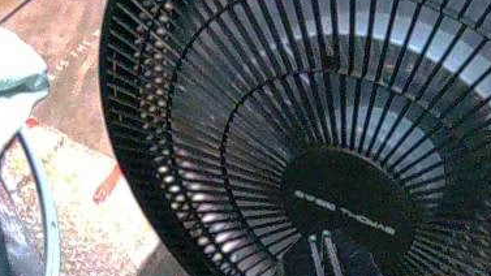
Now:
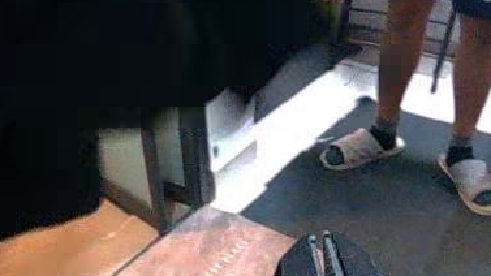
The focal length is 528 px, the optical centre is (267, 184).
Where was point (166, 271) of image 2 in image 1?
[74, 5]
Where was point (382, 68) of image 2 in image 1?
out of view
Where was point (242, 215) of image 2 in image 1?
out of view
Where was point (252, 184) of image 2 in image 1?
out of view
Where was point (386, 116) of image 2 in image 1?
out of view
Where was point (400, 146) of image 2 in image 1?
out of view
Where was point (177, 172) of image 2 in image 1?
out of view
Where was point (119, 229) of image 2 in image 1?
out of view
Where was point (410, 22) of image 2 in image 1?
out of view
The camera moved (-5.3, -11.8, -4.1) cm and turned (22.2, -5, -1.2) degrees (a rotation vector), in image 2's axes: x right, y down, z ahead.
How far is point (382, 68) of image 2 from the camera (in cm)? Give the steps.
Match in image 1: out of view, so can't triangulate
Depth by eye ≈ 128.8 cm
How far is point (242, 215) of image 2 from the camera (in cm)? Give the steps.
Match in image 1: out of view, so can't triangulate
Depth by eye ≈ 119.4 cm
